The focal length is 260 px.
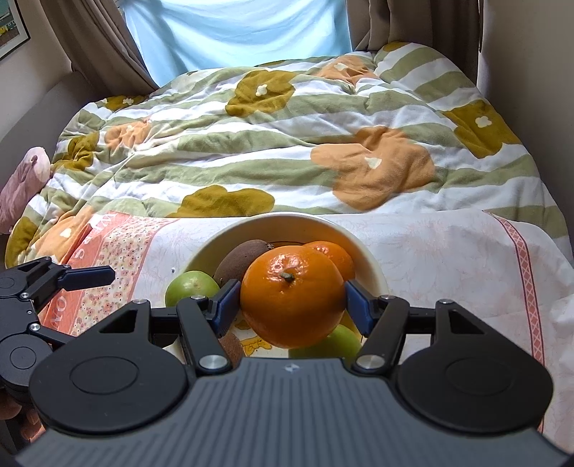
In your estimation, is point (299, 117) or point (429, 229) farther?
point (299, 117)

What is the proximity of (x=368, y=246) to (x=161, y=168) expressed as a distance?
2.282 ft

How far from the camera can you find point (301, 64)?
96.2 cm

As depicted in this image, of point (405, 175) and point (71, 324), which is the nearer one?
point (71, 324)

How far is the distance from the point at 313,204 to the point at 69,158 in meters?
1.093

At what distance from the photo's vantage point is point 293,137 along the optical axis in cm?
69.0

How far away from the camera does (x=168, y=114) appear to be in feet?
2.943

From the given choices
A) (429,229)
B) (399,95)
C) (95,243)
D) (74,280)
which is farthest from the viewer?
(399,95)

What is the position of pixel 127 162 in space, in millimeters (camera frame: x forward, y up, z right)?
(788, 200, -562)

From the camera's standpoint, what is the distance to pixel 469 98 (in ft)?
2.021

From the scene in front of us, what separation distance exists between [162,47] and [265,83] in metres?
0.893

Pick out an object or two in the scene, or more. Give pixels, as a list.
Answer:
- pink soft toy (22, 183)

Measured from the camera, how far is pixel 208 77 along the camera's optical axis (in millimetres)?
956

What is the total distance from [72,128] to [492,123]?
165.7 cm

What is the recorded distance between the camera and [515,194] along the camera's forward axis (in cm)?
39.3

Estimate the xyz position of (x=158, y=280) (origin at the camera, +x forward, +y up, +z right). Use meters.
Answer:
(0.286, -0.071, -0.157)

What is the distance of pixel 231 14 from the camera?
101.7 cm

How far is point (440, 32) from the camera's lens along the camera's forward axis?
0.791 meters
